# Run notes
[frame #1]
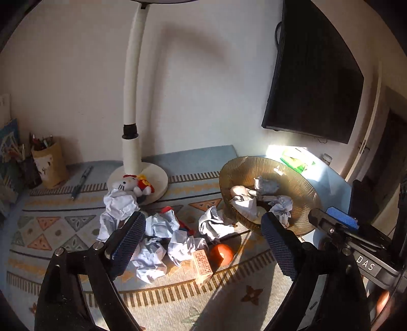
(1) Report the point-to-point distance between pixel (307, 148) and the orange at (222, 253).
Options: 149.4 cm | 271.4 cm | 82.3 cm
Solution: 82.3 cm
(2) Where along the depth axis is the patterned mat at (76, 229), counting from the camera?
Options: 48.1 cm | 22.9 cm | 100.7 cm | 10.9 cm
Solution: 22.9 cm
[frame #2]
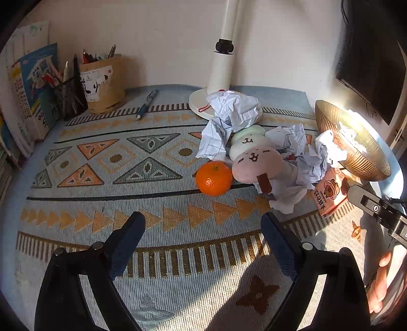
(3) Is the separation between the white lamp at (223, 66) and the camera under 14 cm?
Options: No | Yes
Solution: No
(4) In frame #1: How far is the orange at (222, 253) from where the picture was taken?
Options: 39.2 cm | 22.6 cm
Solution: 22.6 cm
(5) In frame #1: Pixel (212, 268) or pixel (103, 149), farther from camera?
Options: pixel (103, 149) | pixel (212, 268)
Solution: pixel (103, 149)
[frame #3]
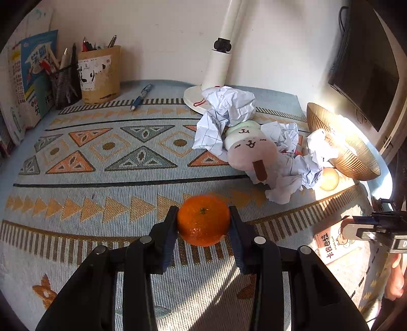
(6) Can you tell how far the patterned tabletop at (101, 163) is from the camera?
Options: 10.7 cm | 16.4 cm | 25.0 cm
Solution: 16.4 cm
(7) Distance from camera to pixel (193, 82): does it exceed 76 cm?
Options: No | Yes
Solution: No
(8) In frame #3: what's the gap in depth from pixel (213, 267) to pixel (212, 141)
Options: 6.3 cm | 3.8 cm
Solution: 6.3 cm
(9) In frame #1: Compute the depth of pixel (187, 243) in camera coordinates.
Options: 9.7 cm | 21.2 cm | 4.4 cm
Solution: 21.2 cm
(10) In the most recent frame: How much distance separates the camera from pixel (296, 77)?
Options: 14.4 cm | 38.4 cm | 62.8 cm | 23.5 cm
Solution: 38.4 cm
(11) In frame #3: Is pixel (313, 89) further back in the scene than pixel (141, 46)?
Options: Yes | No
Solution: Yes
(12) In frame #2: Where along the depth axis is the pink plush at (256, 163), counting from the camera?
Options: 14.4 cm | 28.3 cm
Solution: 14.4 cm
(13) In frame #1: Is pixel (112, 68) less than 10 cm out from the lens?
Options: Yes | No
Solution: No
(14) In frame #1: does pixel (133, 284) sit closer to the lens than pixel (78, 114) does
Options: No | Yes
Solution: Yes
